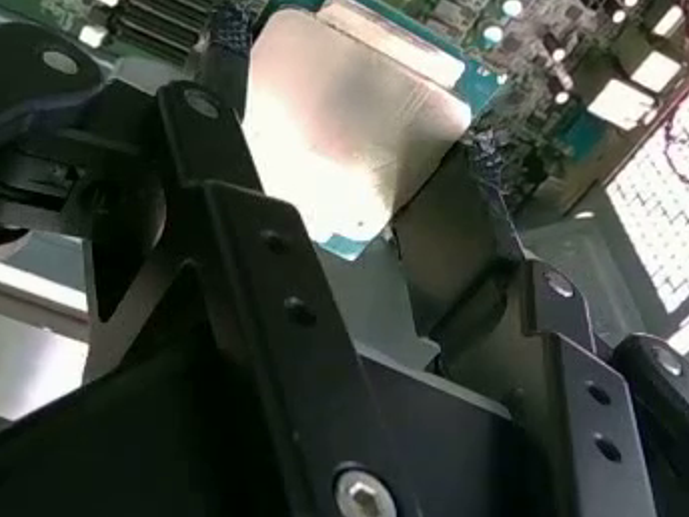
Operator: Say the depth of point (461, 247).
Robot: 13.8 cm
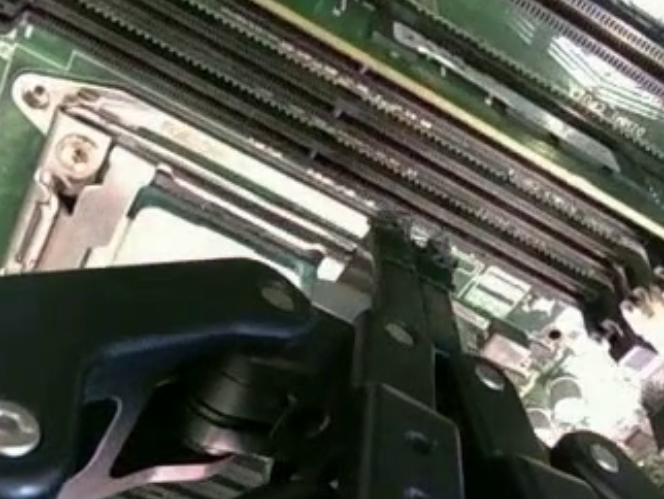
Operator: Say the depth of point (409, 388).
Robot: 10.3 cm
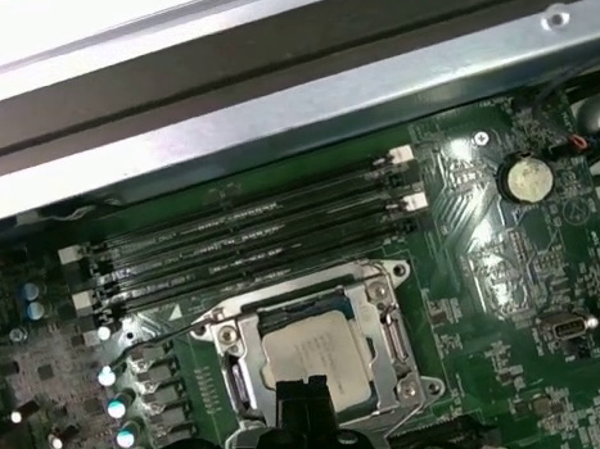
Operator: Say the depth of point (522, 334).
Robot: 23.7 cm
